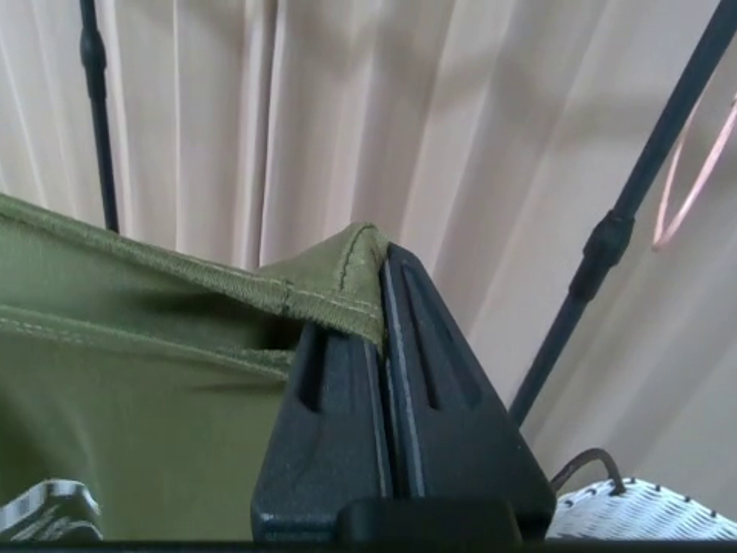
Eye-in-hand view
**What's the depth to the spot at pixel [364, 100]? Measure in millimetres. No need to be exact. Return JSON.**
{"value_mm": 774}

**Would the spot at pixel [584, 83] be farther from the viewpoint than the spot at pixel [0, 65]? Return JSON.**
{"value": false}

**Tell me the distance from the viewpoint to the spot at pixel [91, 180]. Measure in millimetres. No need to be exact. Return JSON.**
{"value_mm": 1118}

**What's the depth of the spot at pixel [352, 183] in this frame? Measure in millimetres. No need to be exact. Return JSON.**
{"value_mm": 868}

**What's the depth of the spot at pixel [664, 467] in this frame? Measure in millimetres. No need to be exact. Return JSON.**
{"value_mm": 921}

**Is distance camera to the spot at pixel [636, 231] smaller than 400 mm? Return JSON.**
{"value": false}

